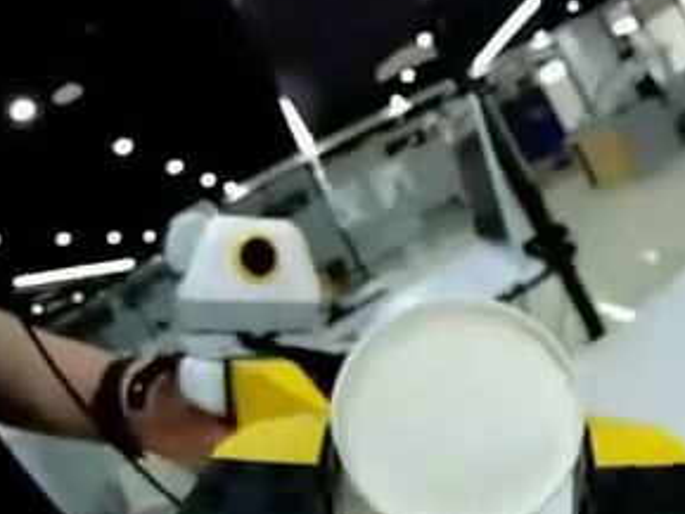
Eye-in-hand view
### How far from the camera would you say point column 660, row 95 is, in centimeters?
419

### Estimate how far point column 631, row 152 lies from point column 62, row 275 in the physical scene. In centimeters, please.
648

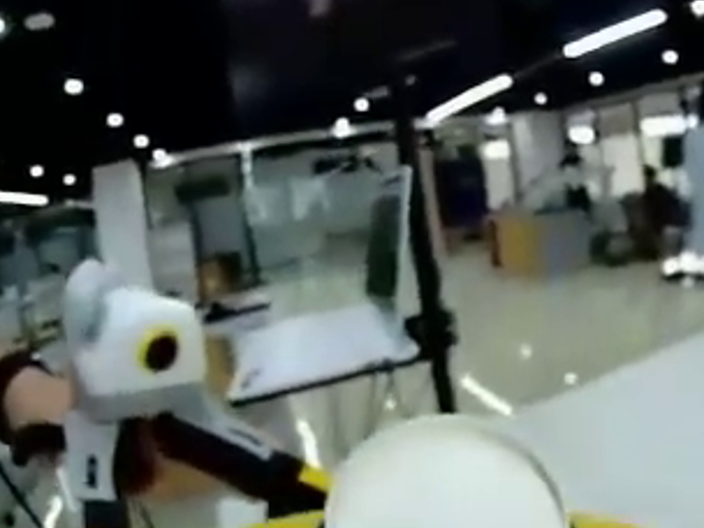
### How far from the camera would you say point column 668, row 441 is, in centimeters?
52

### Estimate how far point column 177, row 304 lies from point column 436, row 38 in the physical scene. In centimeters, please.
43

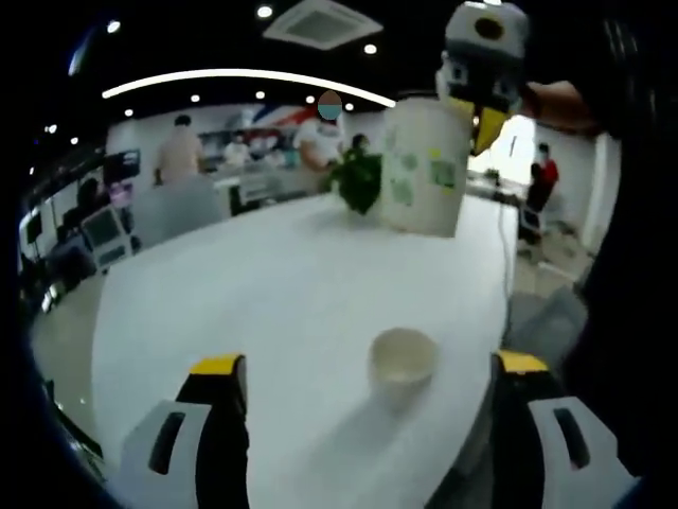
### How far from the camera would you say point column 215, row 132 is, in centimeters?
343

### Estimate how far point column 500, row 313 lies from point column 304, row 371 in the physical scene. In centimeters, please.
41

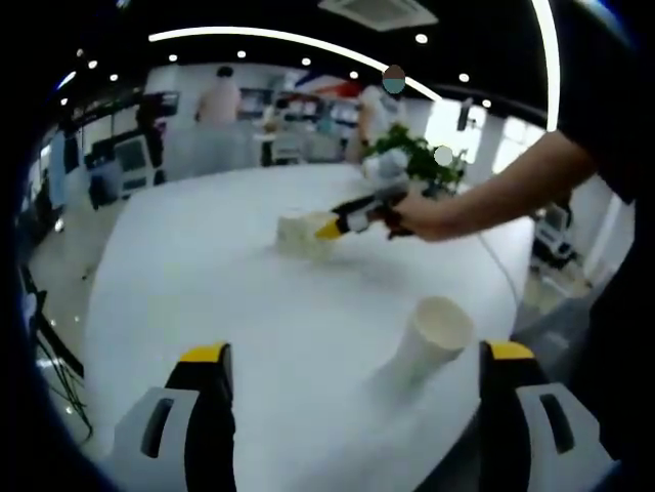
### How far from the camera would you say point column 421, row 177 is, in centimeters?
78

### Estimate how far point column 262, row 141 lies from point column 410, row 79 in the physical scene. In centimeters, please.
389

